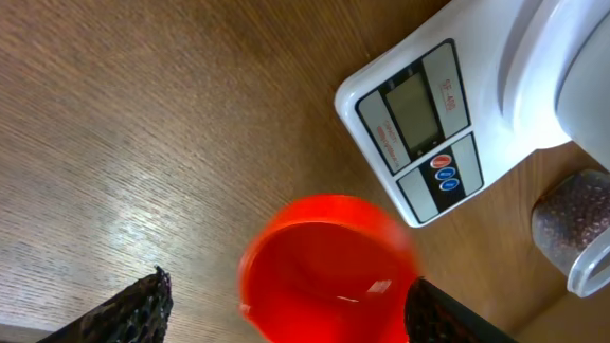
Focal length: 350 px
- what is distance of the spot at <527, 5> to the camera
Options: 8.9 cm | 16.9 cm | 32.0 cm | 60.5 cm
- 16.9 cm
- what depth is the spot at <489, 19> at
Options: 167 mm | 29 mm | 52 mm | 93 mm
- 167 mm
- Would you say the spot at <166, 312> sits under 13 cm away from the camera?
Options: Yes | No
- Yes
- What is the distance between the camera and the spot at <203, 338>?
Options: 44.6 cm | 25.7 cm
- 25.7 cm
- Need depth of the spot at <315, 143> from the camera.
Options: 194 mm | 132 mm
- 194 mm
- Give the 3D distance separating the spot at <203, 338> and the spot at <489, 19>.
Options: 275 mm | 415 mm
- 275 mm
